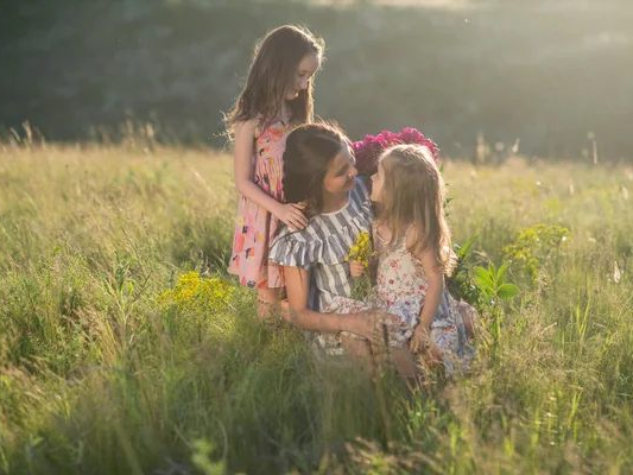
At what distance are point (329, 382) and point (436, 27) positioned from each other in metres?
24.1

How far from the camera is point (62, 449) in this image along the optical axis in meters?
3.00

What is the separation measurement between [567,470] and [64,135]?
2150 cm

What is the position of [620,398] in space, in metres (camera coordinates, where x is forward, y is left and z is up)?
(3.65, -1.48, -0.79)

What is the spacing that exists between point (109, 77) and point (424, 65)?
1063 cm

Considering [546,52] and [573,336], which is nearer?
[573,336]

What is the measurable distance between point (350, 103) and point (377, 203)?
1967 cm

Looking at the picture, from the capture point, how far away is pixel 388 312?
3881mm

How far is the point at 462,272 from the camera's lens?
4.30 meters

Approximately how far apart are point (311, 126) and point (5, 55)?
81.9ft

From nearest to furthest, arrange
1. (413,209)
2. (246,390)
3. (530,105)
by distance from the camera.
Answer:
1. (246,390)
2. (413,209)
3. (530,105)

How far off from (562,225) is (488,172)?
4056 millimetres

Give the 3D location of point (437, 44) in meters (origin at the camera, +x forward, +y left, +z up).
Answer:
(25.42, -4.11, 6.55)

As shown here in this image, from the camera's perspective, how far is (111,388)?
323 centimetres

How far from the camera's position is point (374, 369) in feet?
11.8

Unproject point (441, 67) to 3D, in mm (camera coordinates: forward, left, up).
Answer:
(24905, -4148, 5668)

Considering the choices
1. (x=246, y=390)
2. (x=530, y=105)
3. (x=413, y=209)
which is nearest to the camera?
(x=246, y=390)

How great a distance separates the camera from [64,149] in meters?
11.9

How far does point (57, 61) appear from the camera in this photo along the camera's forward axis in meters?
26.2

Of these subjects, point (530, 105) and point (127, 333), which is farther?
point (530, 105)

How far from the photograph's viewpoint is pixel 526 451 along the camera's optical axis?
2759 mm

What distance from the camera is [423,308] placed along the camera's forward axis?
3.86m

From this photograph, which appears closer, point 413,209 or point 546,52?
point 413,209
